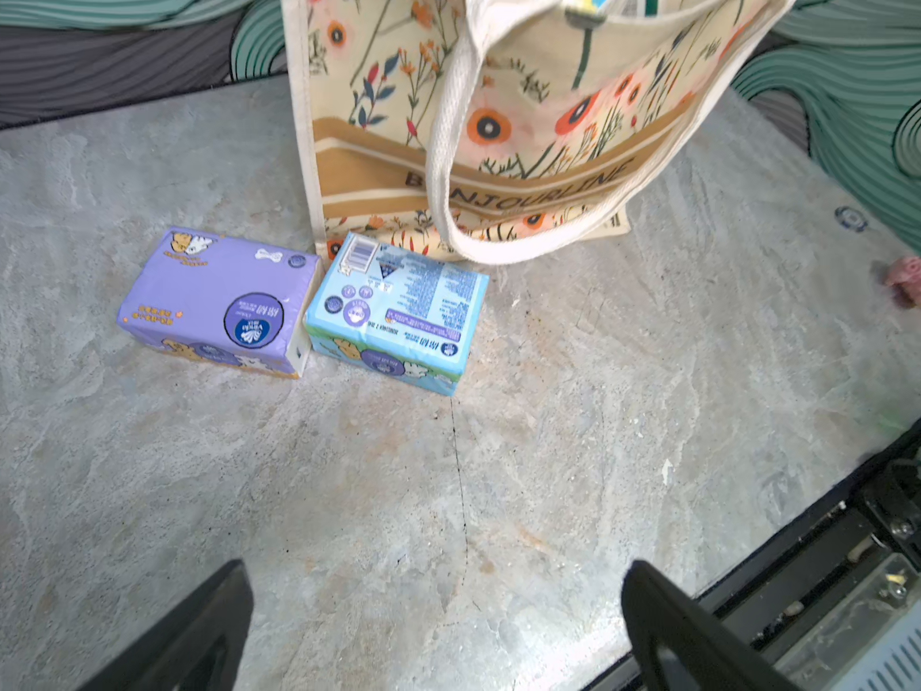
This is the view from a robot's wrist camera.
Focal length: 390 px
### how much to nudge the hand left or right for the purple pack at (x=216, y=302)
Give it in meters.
left by 0.179 meters

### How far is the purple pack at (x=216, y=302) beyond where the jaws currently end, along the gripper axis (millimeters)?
237 millimeters

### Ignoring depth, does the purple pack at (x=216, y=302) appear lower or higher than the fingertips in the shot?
higher

